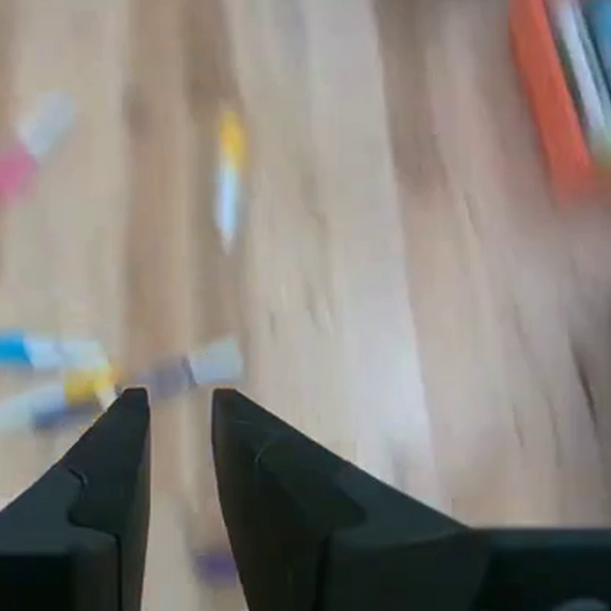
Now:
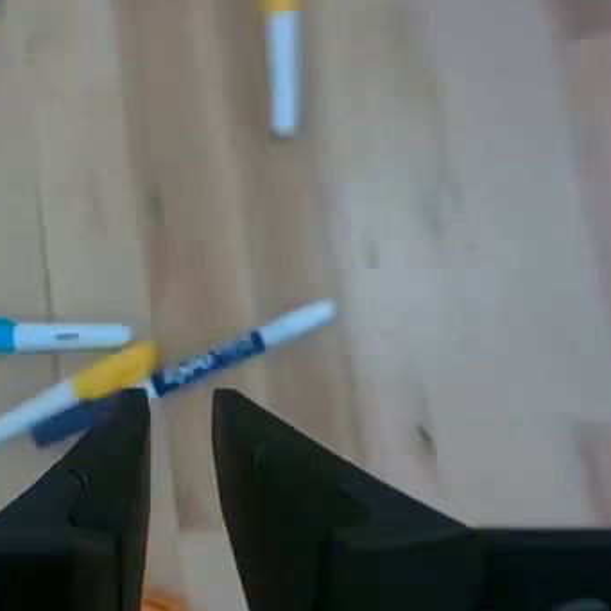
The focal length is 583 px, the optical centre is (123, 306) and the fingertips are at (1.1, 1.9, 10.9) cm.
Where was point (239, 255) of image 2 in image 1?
[184, 312]
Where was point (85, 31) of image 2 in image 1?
[106, 159]
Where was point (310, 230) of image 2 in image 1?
[233, 302]
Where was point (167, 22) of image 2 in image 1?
[159, 161]
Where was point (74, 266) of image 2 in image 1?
[75, 307]
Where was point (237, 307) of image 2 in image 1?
[179, 345]
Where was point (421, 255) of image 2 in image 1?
[303, 326]
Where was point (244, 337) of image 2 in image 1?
[179, 366]
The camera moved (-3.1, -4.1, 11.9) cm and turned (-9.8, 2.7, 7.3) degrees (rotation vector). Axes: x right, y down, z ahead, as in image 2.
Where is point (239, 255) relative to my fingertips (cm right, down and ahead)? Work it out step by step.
Same point in image 1: (184, 312)
Lens distortion: small
With the camera's turn undone = (184, 312) rotated by (9.8, -2.7, -7.3) degrees = (151, 206)
Shift in x = 151 - 239 = -88 px
Pixels from centre = 151 - 123 = 28 px
Depth = (focal length · move right - pixels from centre · move ahead) / shift = (583 · (-3.1) - 28 · 11.9) / (-88) = (-1807.3 - 333.2) / (-88) = -2140.5 / (-88) = 24.3 cm
Right of the camera = (x - centre x) · depth / focal length = (239 - 123) · 24.3 / 583 = 4.8 cm
Down from the camera = (y - centre y) · depth / focal length = (255 - 306) · 24.3 / 583 = -2.1 cm
Offset = (right, down, depth) - fingertips = (4.8, -2.1, 24.3) - (1.1, 1.9, 10.9) = (3.7, -4.0, 13.4) cm
Between the fingers? no
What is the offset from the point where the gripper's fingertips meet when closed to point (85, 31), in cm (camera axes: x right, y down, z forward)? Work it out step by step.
Same point in image 1: (106, 159)
Lens distortion: small
With the camera's turn undone = (106, 159) rotated by (9.8, -2.7, -7.3) degrees = (50, 52)
Shift in x = 50 - 85 = -35 px
Pixels from centre = 50 - 123 = -73 px
Depth = (focal length · move right - pixels from centre · move ahead) / shift = (583 · (-3.1) - (-73) · 11.9) / (-35) = (-1807.3 - (-868.7)) / (-35) = -938.6 / (-35) = 26.8 cm
Right of the camera = (x - centre x) · depth / focal length = (85 - 123) · 26.8 / 583 = -1.7 cm
Down from the camera = (y - centre y) · depth / focal length = (31 - 306) · 26.8 / 583 = -12.6 cm
Offset = (right, down, depth) - fingertips = (-1.7, -12.6, 26.8) - (1.1, 1.9, 10.9) = (-2.8, -14.5, 15.9) cm
Between the fingers? no
